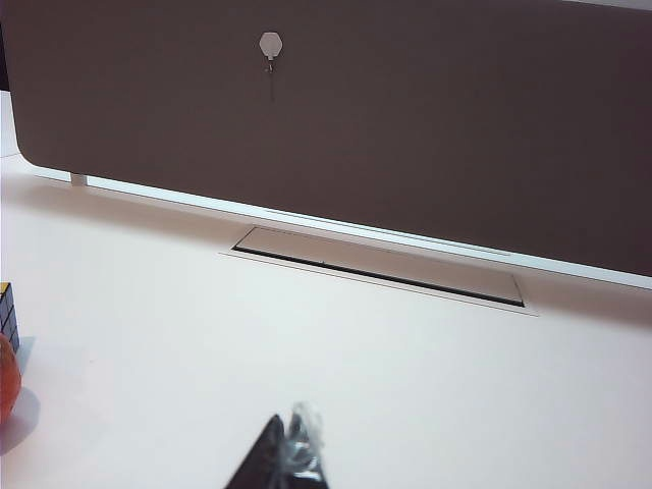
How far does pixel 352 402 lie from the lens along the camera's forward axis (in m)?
0.365

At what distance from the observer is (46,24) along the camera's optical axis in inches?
26.09

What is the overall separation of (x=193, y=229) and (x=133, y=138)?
0.183 metres

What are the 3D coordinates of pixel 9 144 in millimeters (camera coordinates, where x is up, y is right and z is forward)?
(197, -641, 924)

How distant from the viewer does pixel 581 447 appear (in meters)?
0.352

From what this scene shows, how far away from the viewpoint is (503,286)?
0.601 metres

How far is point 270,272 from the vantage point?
555 mm

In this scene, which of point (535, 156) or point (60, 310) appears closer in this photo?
point (60, 310)

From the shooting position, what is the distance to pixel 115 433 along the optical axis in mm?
310

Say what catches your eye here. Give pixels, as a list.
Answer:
- closed cable hatch (379, 267)

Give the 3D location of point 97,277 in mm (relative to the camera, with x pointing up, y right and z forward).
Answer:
(-37, -250, 495)

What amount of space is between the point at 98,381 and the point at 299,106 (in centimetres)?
43.2

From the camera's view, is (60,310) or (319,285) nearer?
(60,310)

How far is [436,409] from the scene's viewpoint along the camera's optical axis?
14.62 inches

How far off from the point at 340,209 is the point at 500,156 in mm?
231

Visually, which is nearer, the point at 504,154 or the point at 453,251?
the point at 504,154

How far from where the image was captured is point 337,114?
63.6 centimetres

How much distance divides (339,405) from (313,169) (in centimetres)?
38.9
